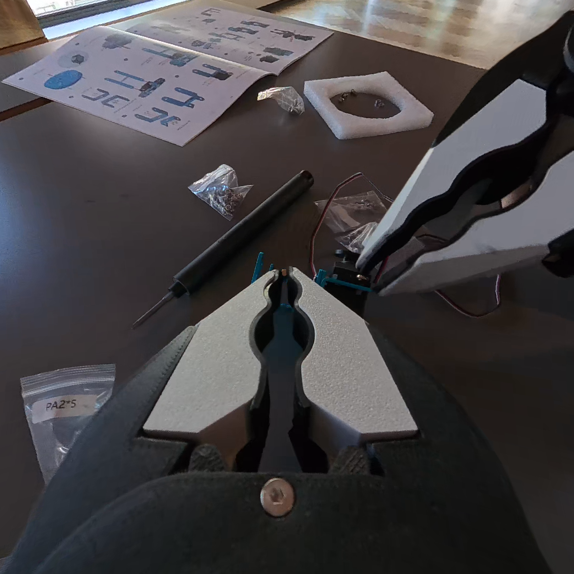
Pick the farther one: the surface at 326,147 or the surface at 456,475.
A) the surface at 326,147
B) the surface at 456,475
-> A)
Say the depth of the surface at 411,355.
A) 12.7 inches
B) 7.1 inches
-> B)
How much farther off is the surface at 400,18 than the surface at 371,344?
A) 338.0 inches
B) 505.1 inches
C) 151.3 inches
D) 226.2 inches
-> C)
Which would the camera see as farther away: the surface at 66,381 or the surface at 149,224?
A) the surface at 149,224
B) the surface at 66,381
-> A)
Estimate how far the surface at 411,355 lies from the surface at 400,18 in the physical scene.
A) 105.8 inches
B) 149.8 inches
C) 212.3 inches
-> C)
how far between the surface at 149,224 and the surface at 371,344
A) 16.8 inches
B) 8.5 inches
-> B)
